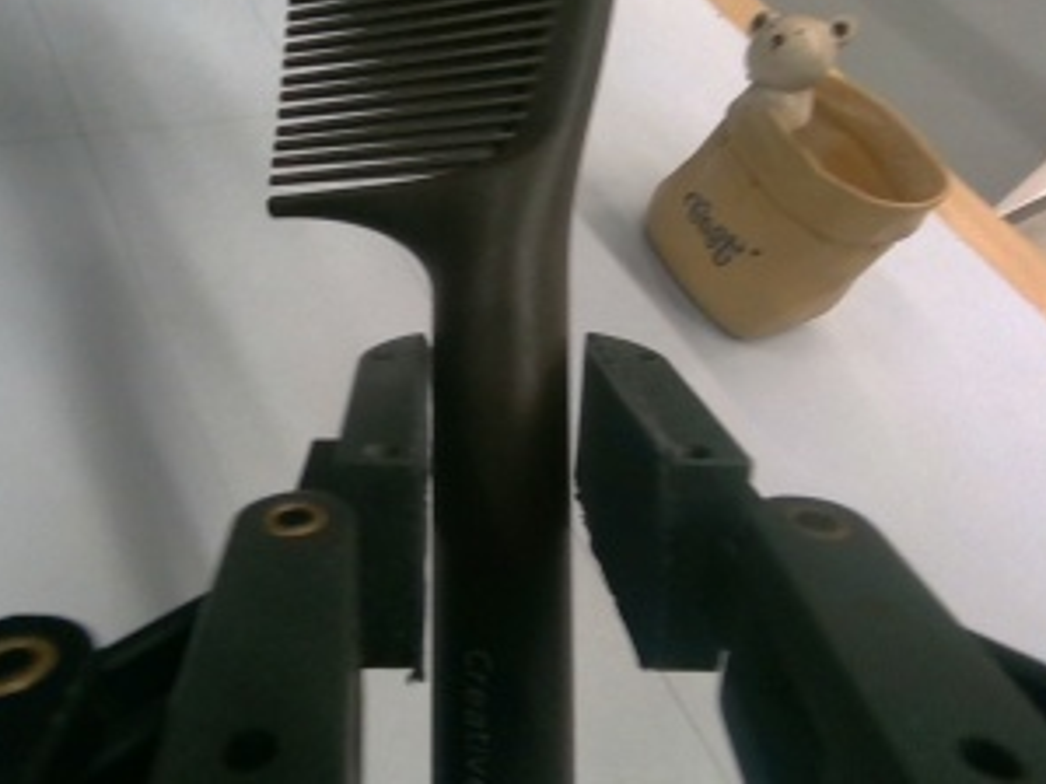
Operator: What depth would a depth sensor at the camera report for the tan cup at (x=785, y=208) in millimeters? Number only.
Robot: 260
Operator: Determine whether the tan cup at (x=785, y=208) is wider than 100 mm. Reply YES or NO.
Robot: NO
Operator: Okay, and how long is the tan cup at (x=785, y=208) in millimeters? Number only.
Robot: 100
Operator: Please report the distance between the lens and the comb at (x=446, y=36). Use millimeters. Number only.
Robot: 92
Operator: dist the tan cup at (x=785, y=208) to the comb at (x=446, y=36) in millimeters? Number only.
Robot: 206
